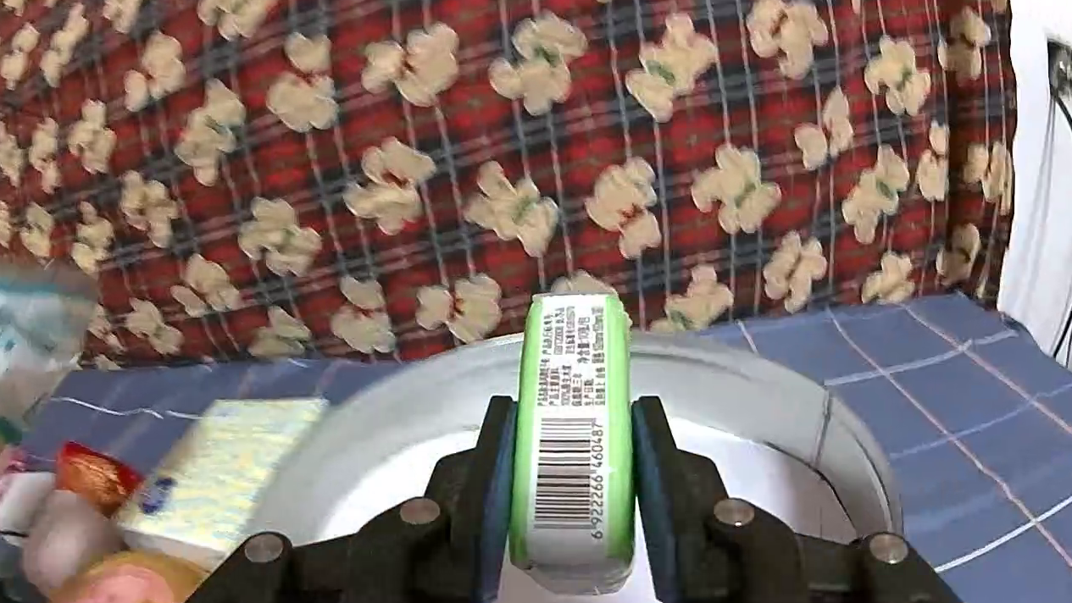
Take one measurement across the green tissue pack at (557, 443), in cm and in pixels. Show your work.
True span: about 2.4 cm
Endpoints: (515, 442), (632, 446)
Apparent span = sqrt((632 - 515)^2 + (446 - 442)^2) = 117 px
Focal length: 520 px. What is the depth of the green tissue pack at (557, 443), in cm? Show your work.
Distance = focal length * true span / apparent span = 520 * 2.4 / 117 = 10.7 cm
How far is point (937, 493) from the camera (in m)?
0.221
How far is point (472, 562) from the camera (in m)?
0.069
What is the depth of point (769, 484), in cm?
25.0
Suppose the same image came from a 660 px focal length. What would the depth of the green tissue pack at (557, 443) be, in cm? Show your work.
Distance = focal length * true span / apparent span = 660 * 2.4 / 117 = 13.5 cm
